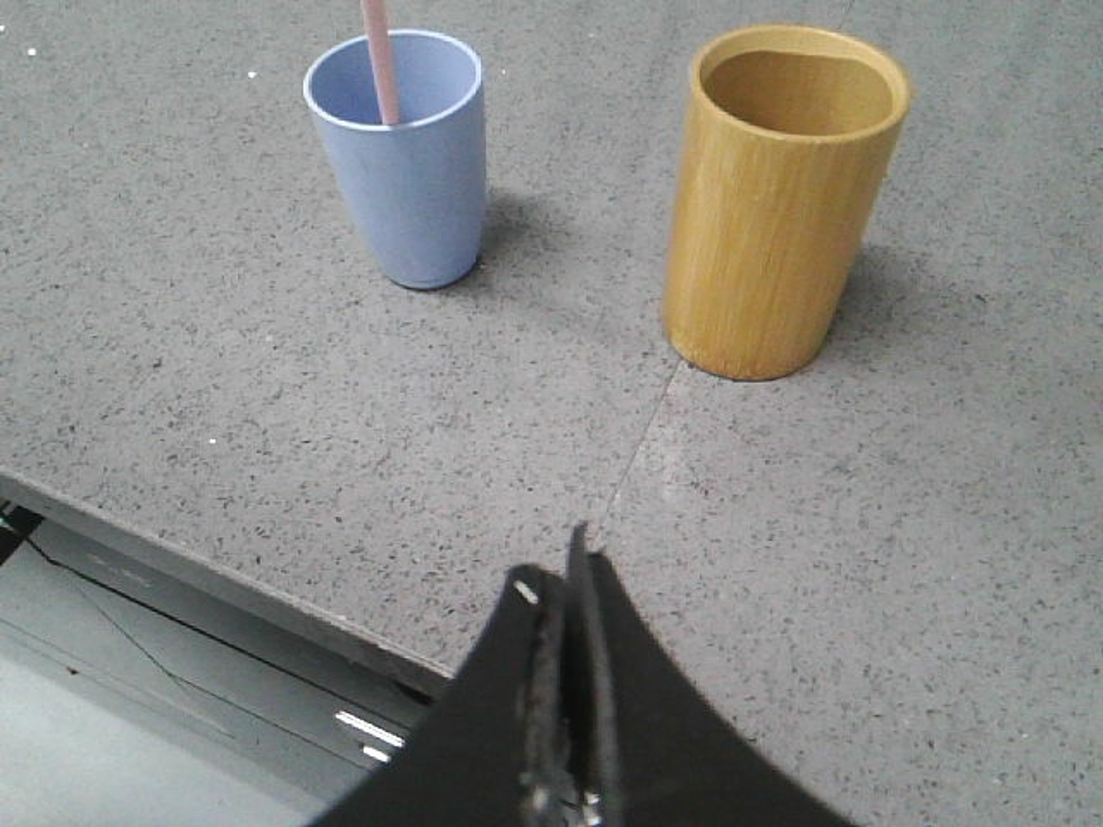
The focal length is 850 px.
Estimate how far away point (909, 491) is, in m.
0.359
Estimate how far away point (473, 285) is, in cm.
44.4
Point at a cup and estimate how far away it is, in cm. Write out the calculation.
Pixel: (405, 157)
Edge pixels: (332, 162), (485, 156)
Apparent size = sqrt((485 - 332)^2 + (162 - 156)^2) = 153 px
True size ≈ 6.9 cm
Distance from the camera = focal length * true size / apparent size = 850 * 6.9 / 153 = 38.3 cm
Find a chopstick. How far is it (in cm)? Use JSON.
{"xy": [376, 59], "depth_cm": 31.5}
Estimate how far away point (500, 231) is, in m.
0.470
